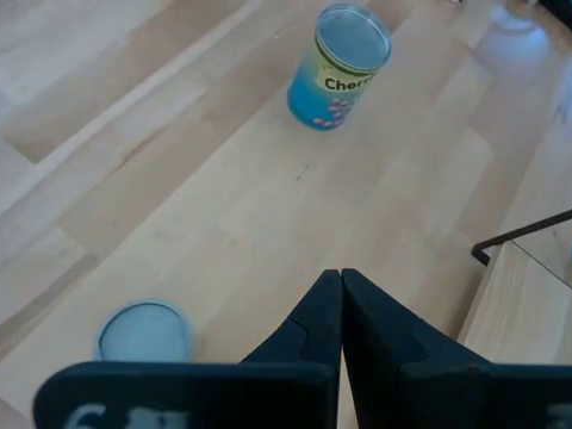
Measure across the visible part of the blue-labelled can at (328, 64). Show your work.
Real size ≈ 5.9 cm
Endpoints: (305, 54), (369, 81)
Size in the image = √((369 − 305)² + (81 − 54)²) = 69 px
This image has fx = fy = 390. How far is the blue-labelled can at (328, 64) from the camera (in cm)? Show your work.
Depth = focal length × real size ÷ size in the image = 390 × 5.9 ÷ 69 = 33.3 cm
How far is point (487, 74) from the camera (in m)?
0.504
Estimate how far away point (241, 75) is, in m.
0.391
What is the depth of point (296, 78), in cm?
36.8
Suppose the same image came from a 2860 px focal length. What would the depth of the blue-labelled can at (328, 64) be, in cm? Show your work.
Depth = focal length × real size ÷ size in the image = 2860 × 5.9 ÷ 69 = 244.6 cm
